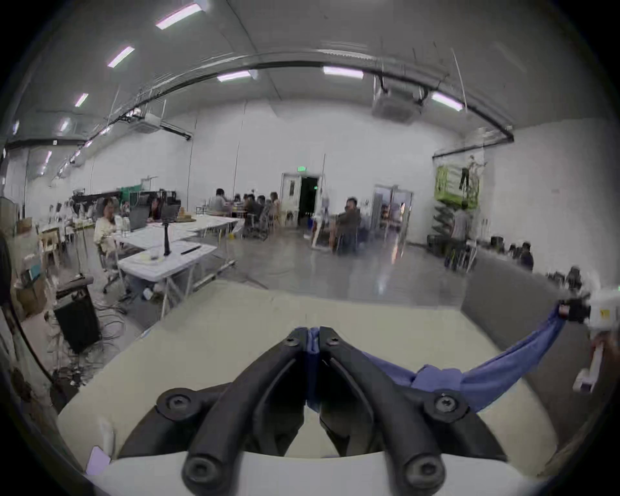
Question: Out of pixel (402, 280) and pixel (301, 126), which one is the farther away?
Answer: pixel (301, 126)

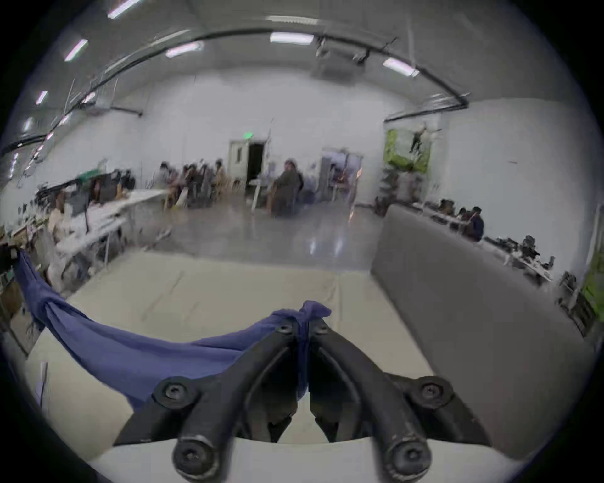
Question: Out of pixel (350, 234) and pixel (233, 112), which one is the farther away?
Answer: pixel (233, 112)

